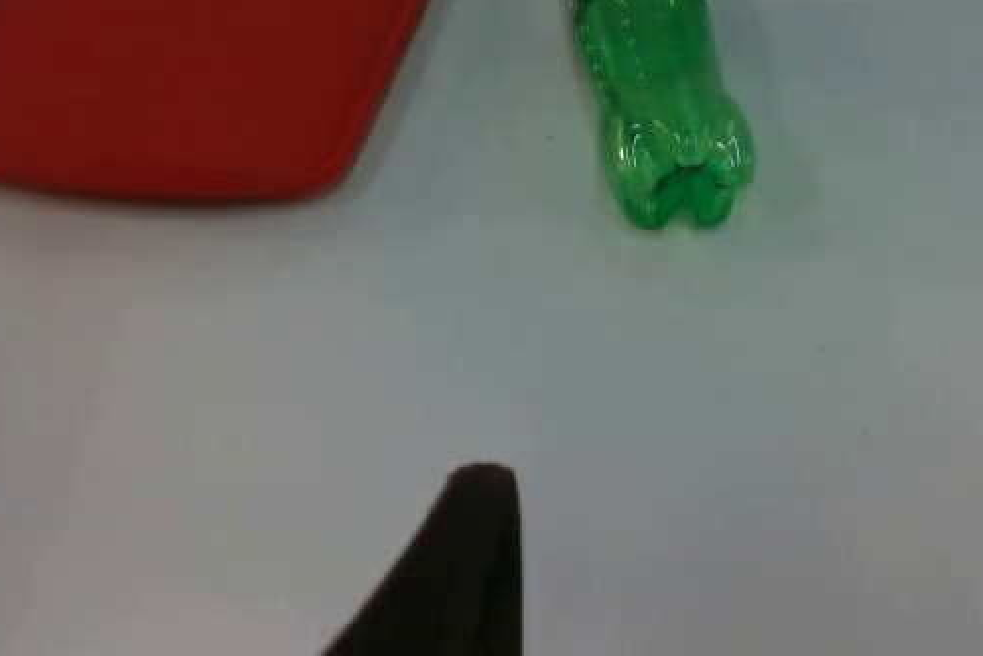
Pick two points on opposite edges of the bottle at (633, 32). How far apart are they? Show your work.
Actual size ≈ 5.6 cm
Endpoints: (582, 50), (705, 8)
Size in pixels = sqrt((705 - 582)^2 + (50 - 8)^2) = 130 px
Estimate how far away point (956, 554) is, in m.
0.403
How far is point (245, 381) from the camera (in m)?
0.454
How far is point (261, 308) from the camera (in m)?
0.476
